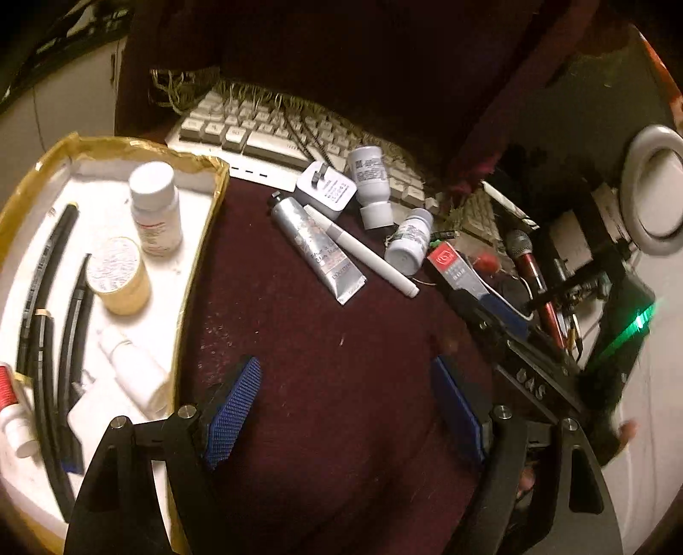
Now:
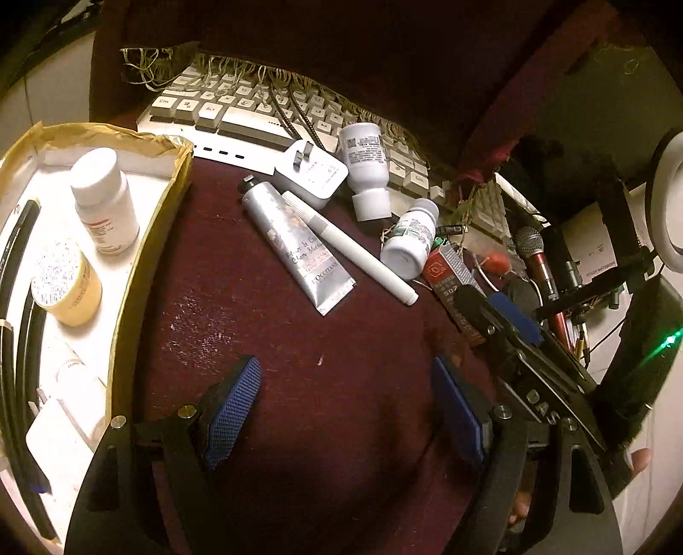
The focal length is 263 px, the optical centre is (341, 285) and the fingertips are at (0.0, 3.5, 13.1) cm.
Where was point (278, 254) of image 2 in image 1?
[304, 256]
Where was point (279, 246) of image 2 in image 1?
[305, 249]
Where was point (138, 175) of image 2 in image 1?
[178, 187]
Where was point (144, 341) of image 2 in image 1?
[193, 328]
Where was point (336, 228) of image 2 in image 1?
[348, 235]
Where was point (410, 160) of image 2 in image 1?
[407, 176]
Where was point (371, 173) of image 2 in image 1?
[376, 189]
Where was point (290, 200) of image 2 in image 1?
[310, 212]
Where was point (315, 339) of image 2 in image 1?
[337, 323]
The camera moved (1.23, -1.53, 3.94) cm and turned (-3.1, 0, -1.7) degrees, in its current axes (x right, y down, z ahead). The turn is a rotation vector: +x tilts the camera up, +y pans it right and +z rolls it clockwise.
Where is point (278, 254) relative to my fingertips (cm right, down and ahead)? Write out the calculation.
Same point in image 1: (304, 256)
Lens distortion: small
Corrected for the turn = (304, 256) rotated by (3.1, 0, 1.7) degrees = (305, 240)
Parallax in x = 305 − 278 = 27 px
Pixels from centre = 305 − 341 = -36 px
Depth = (focal length × move right − pixels from centre × move ahead) ÷ parallax = (263 × 1.23 − (-36) × 3.94) ÷ 27 = (323.49 − (-141.84)) ÷ 27 = 465.33 ÷ 27 = 17.2 cm
Right of the camera = (x − centre x) × depth ÷ focal length = (278 − 341) × 17.2 ÷ 263 = -4.1 cm
Down from the camera = (y − centre y) × depth ÷ focal length = (254 − 285) × 17.2 ÷ 263 = -2.0 cm
Offset = (right, down, depth) − fingertips = (-4.1, -2.0, 17.2) − (0.0, 3.5, 13.1) = (-4.1, -5.5, 4.1) cm
Would closing now pinch that exact spot? no
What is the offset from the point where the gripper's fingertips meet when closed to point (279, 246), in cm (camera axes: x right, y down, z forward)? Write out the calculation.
Same point in image 1: (305, 249)
Lens distortion: small
Corrected for the turn = (305, 249) rotated by (3.1, 0, 1.7) degrees = (306, 233)
Parallax in x = 306 − 279 = 27 px
Pixels from centre = 306 − 341 = -35 px
Depth = (focal length × move right − pixels from centre × move ahead) ÷ parallax = (263 × 1.23 − (-35) × 3.94) ÷ 27 = (323.49 − (-137.9)) ÷ 27 = 461.39 ÷ 27 = 17.1 cm
Right of the camera ≈ -4.2 cm
Down from the camera ≈ -2.7 cm
Offset = (right, down, depth) − fingertips = (-4.2, -2.7, 17.1) − (0.0, 3.5, 13.1) = (-4.2, -6.2, 4.0) cm
Would closing now pinch that exact spot? no
